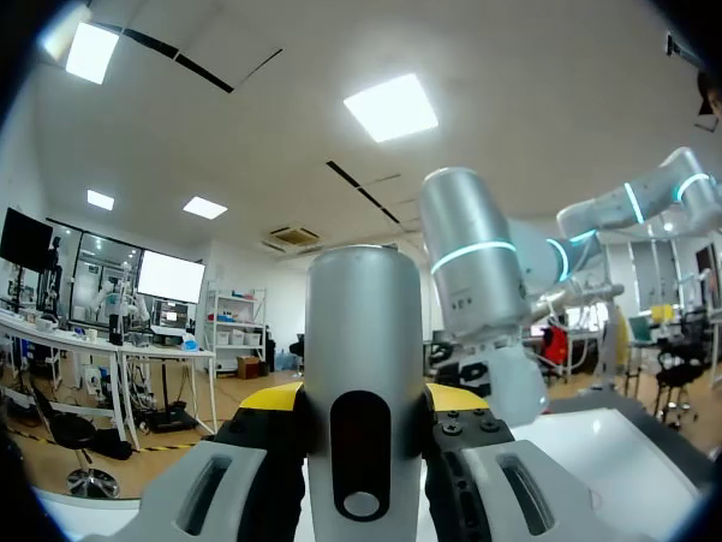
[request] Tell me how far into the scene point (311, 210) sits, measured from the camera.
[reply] 353.1 centimeters
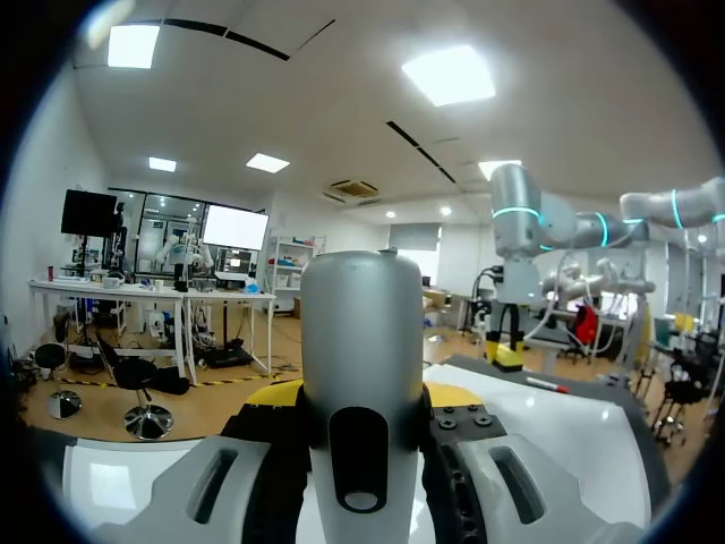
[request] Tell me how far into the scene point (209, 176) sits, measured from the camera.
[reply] 354.5 centimeters
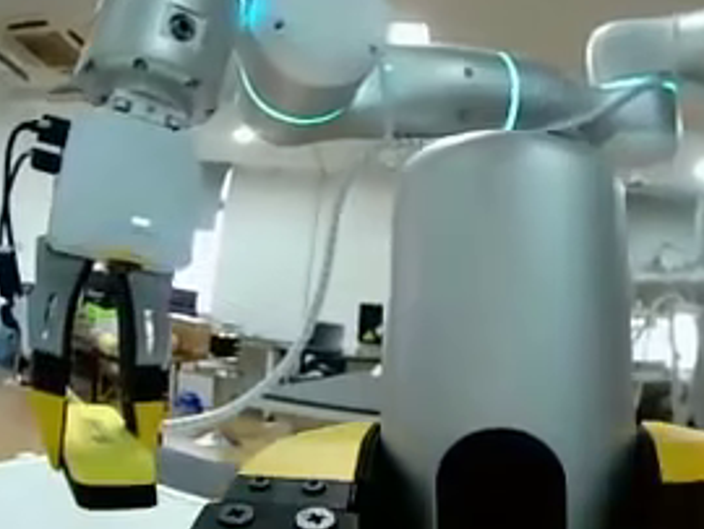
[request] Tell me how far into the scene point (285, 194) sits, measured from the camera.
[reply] 517.1 centimeters
